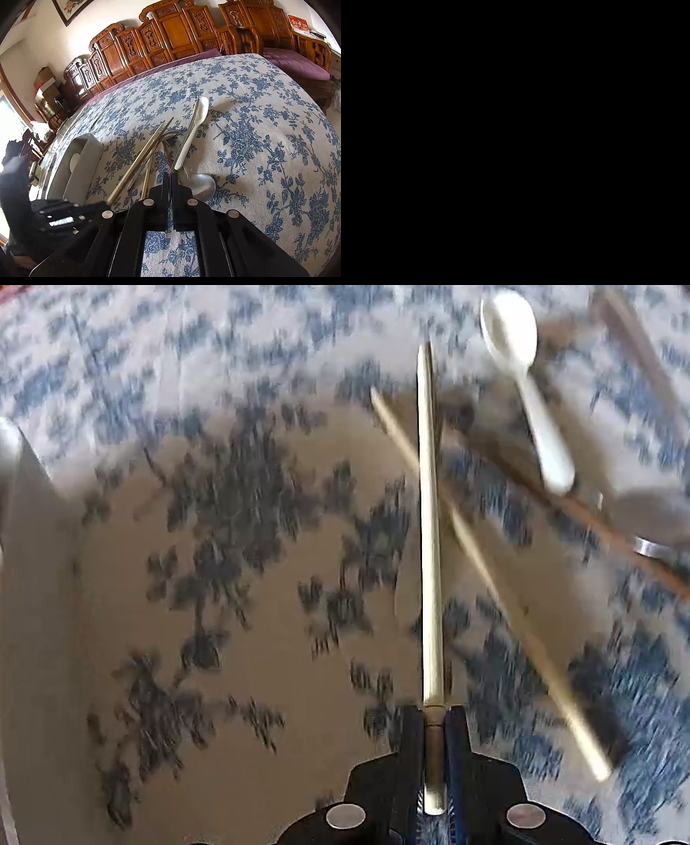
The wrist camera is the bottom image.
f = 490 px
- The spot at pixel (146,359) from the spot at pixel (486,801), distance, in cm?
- approximately 30.1 centimeters
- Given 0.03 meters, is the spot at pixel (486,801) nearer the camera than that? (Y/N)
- N
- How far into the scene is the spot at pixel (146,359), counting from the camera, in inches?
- approximately 10.6 inches
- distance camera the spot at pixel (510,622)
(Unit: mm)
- approximately 159 millimeters
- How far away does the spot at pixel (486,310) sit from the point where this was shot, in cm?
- approximately 25.6 centimeters
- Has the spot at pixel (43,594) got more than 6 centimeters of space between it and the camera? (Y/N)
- Y
